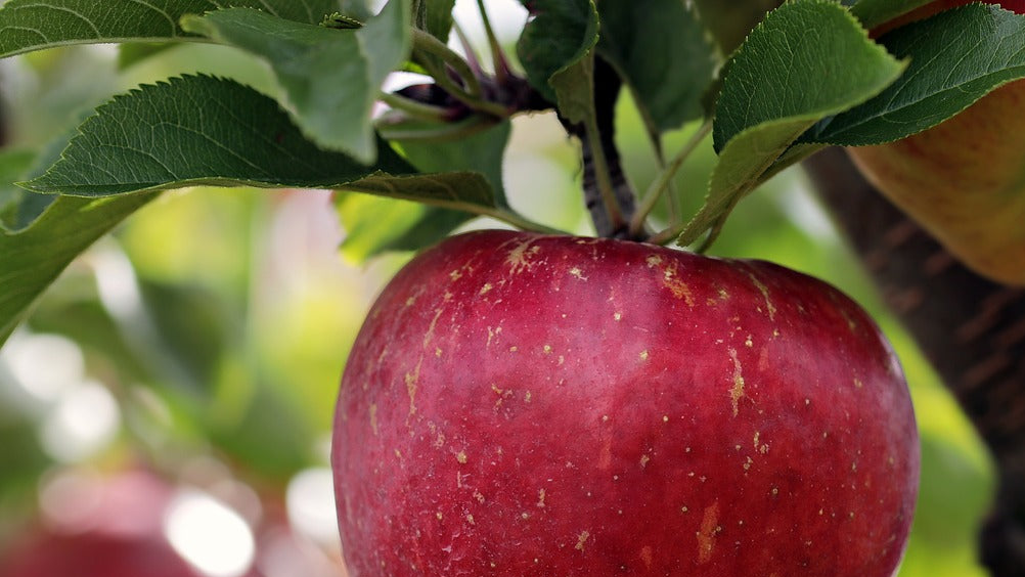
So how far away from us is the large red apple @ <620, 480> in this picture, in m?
0.269m
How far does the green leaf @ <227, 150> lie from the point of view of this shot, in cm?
27.8cm
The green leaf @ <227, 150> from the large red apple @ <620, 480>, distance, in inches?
2.8in
